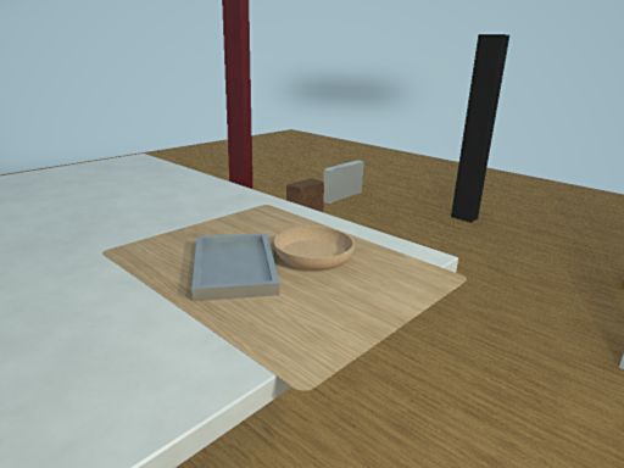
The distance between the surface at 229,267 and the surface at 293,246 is 11.9 cm.
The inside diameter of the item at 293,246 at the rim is 11.6 cm.
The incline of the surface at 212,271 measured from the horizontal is 0°.
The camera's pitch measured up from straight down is 68°.
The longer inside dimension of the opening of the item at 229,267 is 15.3 cm.
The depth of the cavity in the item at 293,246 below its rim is 2.0 cm.
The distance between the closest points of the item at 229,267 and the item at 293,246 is 0.6 cm.
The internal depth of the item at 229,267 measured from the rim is 0.9 cm.
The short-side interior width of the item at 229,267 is 9.3 cm.
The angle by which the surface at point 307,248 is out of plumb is 90°.
